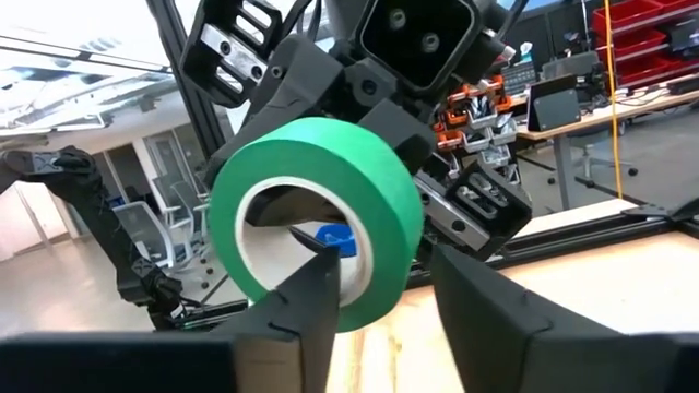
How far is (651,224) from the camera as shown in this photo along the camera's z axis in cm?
59.7

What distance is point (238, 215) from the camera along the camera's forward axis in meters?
0.105

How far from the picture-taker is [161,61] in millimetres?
4226

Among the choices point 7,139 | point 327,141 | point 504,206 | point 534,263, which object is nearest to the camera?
point 327,141

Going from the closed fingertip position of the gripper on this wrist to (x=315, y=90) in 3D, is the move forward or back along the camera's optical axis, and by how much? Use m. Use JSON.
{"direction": "forward", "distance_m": 0.032}

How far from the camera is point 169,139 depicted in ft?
15.048

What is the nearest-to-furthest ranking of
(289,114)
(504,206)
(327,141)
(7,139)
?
(327,141) < (289,114) < (504,206) < (7,139)

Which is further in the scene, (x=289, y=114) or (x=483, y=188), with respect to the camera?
(x=483, y=188)

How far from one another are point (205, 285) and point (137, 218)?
889 mm

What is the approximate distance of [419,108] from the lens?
0.539 feet

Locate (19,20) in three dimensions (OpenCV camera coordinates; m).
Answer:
(-3.087, -1.668, 3.278)

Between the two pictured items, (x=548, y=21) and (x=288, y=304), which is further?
(x=548, y=21)

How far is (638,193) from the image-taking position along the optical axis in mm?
2603

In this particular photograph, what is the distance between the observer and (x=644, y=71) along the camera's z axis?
14.405ft

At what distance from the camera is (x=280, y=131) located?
96 mm

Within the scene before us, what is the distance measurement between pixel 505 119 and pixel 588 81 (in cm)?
87.2

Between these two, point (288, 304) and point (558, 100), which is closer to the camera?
point (288, 304)

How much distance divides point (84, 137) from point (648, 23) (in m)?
7.071

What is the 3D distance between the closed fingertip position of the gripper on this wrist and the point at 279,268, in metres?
0.035

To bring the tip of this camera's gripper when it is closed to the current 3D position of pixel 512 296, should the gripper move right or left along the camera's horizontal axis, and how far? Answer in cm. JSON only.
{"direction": "right", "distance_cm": 2.2}

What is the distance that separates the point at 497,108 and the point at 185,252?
10.228 ft

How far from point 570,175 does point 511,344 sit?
2.928 meters

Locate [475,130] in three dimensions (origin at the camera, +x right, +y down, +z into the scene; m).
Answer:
(0.762, -0.422, 2.163)

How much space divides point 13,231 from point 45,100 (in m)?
1.643

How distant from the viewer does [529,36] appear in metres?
4.445

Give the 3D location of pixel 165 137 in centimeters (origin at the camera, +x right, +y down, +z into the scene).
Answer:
(-241.2, -81.1, 457.6)

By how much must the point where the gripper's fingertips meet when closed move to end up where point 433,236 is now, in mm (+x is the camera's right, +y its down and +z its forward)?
(30, 0, 66)
